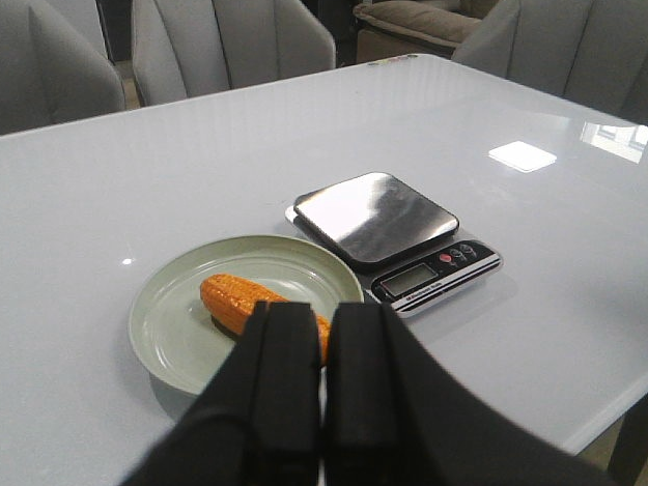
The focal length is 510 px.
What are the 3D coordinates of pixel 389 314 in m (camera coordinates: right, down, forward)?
(0.014, 0.015, 0.107)

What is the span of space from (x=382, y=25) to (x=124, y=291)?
1.708m

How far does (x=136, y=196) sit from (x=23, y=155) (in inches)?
8.80

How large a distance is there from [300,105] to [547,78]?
0.601m

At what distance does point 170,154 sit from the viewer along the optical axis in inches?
28.93

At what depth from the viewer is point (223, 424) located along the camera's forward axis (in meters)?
0.072

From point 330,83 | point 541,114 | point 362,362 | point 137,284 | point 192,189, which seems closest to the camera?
point 362,362

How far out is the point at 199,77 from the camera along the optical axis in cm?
119.4

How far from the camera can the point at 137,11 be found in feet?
3.547

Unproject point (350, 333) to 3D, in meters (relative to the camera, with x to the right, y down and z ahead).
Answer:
(0.005, 0.018, 0.103)

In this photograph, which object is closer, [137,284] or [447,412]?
[447,412]

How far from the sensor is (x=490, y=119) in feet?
2.773

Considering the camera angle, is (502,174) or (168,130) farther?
(168,130)

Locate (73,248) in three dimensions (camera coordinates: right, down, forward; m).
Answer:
(-0.270, 0.005, 0.554)

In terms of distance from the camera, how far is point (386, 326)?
4.03 inches

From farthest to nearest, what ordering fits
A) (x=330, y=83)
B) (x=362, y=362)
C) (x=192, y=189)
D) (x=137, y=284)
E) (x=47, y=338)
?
(x=330, y=83) > (x=192, y=189) > (x=137, y=284) > (x=47, y=338) > (x=362, y=362)

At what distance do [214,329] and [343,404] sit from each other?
0.378 metres

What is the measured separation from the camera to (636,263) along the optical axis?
21.16 inches

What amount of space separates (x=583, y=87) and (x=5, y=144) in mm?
1108

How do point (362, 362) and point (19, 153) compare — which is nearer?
point (362, 362)

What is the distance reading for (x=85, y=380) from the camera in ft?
1.348

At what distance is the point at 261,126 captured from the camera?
32.18 inches

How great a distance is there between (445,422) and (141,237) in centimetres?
54.6
